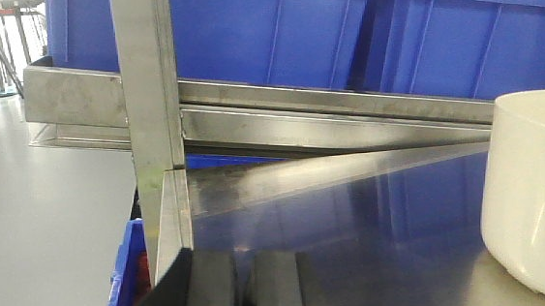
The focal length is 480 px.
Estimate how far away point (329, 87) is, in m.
0.73
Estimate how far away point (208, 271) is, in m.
0.10
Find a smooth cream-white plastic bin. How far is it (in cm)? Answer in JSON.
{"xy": [515, 204], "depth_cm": 33.0}
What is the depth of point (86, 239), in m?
1.75
